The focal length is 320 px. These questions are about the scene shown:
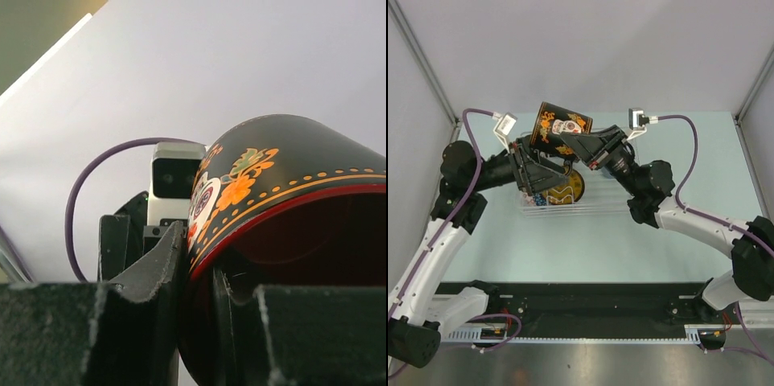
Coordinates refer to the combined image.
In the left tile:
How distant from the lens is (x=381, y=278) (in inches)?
5.74

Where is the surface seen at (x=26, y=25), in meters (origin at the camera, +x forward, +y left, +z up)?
(1.276, 0.673, 0.680)

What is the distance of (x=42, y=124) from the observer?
0.715m

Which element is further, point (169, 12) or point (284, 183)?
point (169, 12)

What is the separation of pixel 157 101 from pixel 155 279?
0.641 metres

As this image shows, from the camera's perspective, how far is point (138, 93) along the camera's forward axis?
68.3cm

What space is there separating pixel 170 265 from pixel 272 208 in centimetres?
3.4

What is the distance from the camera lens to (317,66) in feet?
2.101

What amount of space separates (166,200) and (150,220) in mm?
21

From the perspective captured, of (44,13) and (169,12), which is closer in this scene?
(169,12)

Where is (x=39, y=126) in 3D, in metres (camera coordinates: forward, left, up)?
(0.716, 0.348, 0.152)

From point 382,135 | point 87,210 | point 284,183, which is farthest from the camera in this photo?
point 87,210

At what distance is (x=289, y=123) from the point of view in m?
0.144

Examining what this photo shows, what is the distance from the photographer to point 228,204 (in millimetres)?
101

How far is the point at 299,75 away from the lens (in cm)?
64.5

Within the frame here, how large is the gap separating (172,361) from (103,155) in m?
0.648

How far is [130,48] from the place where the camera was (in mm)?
678
